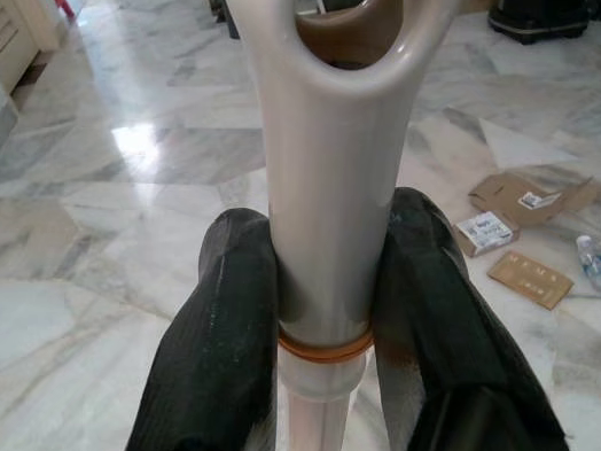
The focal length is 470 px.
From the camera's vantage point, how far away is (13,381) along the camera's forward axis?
37.16 inches

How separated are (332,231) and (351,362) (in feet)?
0.14

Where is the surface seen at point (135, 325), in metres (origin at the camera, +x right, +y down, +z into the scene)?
(-0.355, 0.215, 1.008)

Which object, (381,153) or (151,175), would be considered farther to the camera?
(151,175)

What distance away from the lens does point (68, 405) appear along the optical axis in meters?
0.89

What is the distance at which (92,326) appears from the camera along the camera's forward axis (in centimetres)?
102.0

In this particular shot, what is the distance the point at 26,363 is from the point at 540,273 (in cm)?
108.1

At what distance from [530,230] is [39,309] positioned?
113.9cm

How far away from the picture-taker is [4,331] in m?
1.04

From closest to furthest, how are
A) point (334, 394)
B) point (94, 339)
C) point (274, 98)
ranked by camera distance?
point (274, 98) < point (334, 394) < point (94, 339)

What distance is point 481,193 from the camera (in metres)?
1.17

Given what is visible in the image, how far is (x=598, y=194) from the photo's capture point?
1135 mm

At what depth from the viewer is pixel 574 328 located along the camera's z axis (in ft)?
2.93

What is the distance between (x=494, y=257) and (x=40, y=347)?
1.00 metres

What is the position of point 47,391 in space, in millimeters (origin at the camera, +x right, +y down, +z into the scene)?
(-498, 327, 918)

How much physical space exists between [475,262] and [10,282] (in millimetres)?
1106

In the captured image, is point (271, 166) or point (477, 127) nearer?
point (271, 166)

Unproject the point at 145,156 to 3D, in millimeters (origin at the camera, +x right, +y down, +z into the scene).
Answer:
(-499, -222, 1483)

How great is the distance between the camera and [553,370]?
2.775 ft

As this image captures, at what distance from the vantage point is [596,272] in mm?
964

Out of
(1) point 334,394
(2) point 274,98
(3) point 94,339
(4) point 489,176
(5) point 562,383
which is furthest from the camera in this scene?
(4) point 489,176

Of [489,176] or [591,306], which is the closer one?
[591,306]

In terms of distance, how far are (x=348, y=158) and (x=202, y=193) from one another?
1.28 metres
